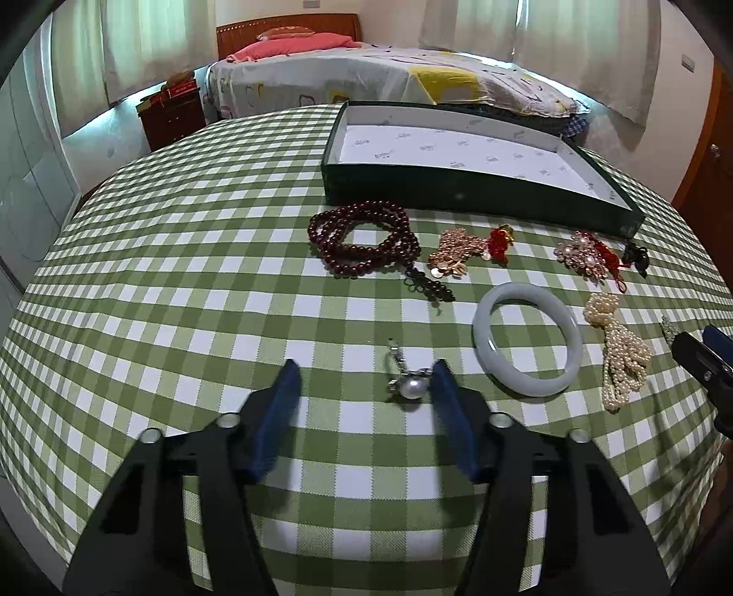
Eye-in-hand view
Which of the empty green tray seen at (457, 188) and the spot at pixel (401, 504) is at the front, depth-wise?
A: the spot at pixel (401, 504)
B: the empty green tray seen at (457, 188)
A
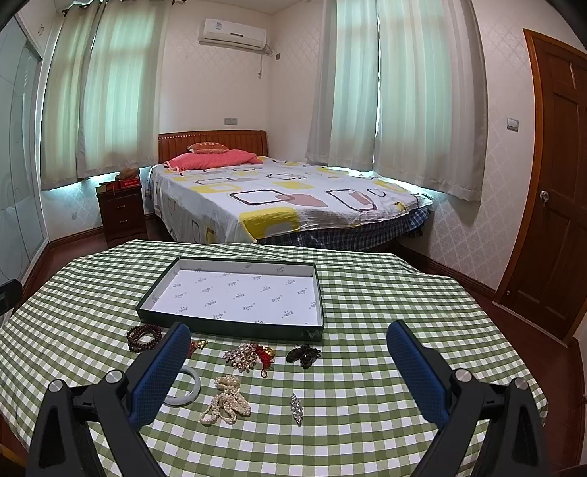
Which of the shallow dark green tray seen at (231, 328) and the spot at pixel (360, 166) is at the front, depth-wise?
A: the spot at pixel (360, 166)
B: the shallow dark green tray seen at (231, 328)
B
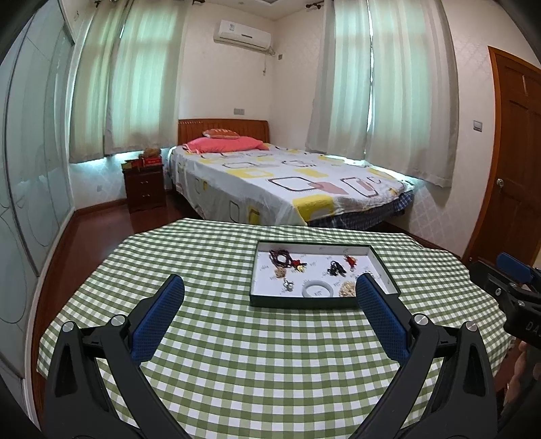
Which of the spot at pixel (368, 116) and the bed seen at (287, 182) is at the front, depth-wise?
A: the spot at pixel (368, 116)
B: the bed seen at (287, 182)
B
